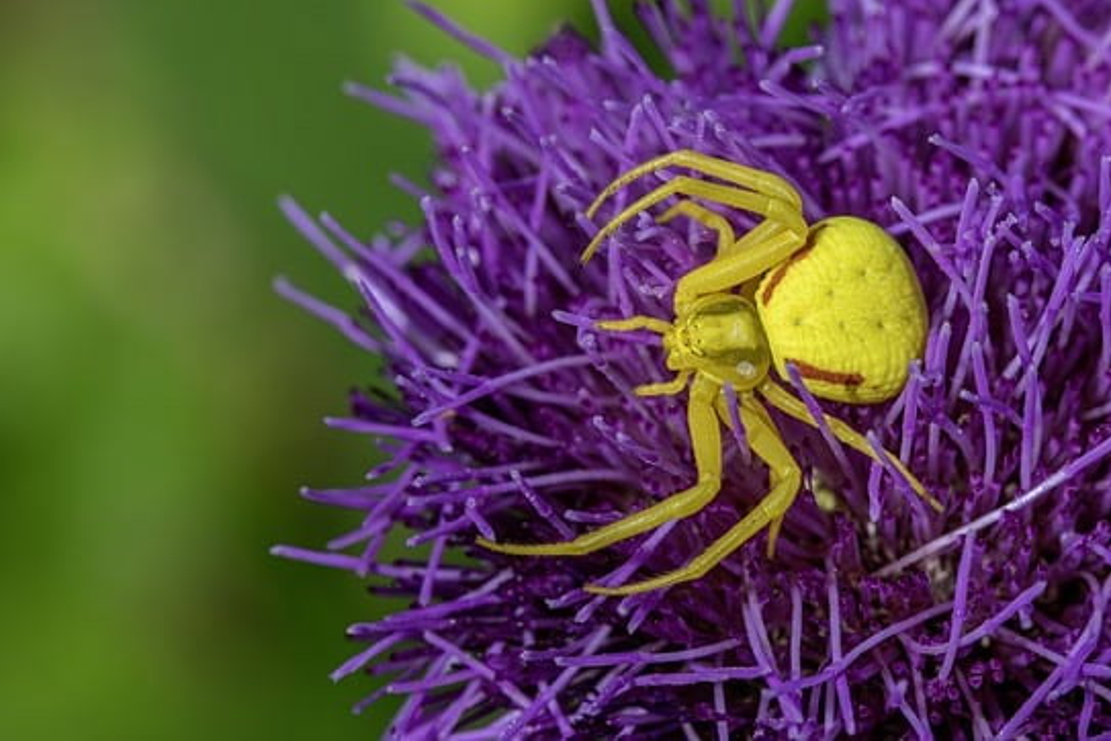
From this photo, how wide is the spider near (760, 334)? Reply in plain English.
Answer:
From the image, the width of the spider near (760, 334) is estimated at 1.6cm.
